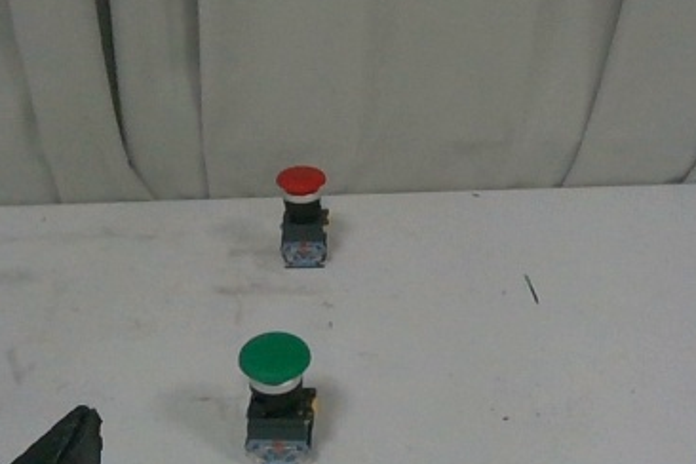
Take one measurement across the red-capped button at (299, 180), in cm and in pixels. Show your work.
True span ≈ 3.8 cm
Opposite edges: (276, 180), (326, 180)
Span in the image = 326 - 276 = 50 px
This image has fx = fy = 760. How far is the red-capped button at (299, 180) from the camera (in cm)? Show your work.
Depth = focal length × true span / span in the image = 760 × 3.8 / 50 = 57.8 cm
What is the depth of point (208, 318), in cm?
55.5
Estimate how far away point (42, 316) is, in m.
0.563
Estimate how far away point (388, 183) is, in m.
0.699
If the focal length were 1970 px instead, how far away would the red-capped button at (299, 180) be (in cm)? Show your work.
Depth = focal length × true span / span in the image = 1970 × 3.8 / 50 = 149.7 cm
